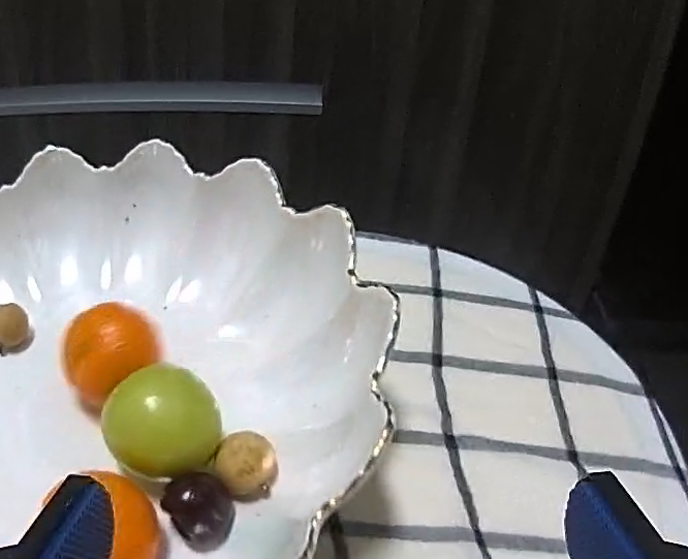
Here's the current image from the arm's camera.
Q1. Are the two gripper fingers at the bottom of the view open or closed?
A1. Open

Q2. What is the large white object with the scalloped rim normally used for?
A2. It is normally used for holding or serving food.

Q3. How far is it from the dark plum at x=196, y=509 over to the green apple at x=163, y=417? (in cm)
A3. 3.7

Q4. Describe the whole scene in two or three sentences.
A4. A glossy white bowl with a wavy, gold-edged rim holds several round fruits in orange, green, tan and dark purple. It sits on a rounded table covered by a pale cloth with dark grid lines. Behind it is a dark wood-grain surface with a grey horizontal strip, and two blue and black gripper tips show at the bottom.

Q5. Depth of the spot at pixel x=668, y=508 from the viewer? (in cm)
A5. 26.6

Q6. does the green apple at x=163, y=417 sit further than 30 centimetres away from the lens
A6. No.

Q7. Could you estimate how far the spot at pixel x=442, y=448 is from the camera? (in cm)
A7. 29.0

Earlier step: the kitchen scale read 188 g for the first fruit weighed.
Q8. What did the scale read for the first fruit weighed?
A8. 188 g

